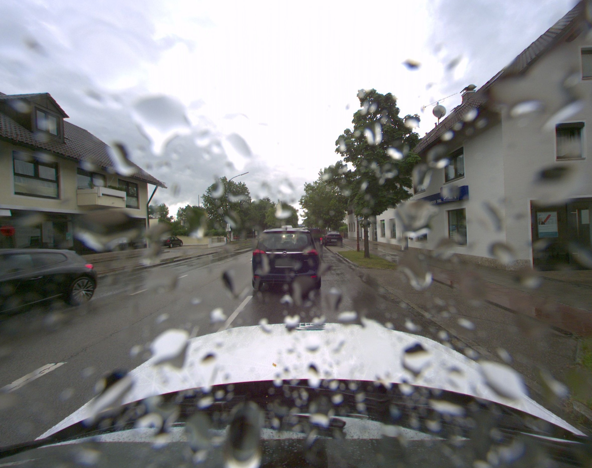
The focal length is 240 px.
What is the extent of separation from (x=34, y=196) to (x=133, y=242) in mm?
9145

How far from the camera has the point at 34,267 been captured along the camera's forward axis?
17.5 feet

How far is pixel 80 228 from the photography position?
626 inches

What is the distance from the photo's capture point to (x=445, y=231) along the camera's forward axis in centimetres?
1159

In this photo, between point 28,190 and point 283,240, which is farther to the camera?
point 28,190

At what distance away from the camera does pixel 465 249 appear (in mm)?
10083

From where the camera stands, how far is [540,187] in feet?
25.5

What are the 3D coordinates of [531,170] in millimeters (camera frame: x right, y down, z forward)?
(7758, -2037, 7779)

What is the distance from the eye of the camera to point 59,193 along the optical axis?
48.4 feet

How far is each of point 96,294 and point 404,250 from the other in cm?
1625

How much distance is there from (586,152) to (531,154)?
5.61 ft

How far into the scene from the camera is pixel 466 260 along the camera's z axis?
33.0 ft

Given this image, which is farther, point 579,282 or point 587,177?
point 587,177

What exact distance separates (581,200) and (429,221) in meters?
5.82

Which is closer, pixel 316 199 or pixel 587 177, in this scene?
pixel 587 177

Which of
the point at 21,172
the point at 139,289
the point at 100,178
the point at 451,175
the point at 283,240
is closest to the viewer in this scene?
the point at 283,240

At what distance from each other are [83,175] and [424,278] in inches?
827

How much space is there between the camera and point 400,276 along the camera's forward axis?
25.5ft

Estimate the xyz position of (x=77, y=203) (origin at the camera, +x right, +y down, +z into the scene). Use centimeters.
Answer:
(-1371, -194, 1572)

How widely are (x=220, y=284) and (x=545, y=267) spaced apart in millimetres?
10474

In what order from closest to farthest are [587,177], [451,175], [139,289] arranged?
[139,289] < [587,177] < [451,175]

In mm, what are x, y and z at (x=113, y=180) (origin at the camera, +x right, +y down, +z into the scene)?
(-13694, -4008, 18683)

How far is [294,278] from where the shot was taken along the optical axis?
19.0 ft
